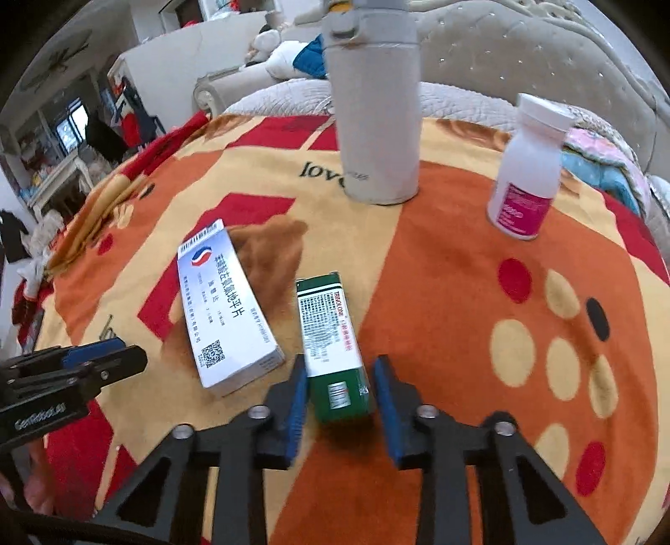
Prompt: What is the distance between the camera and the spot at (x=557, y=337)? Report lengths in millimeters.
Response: 113 mm

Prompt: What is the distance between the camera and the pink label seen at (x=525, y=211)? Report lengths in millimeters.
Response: 139 mm

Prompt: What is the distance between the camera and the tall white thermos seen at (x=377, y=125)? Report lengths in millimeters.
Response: 141 mm

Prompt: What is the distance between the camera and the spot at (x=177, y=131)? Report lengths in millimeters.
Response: 368 mm

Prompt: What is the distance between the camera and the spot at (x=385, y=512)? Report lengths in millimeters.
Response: 86 mm

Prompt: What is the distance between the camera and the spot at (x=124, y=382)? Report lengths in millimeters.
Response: 138 mm

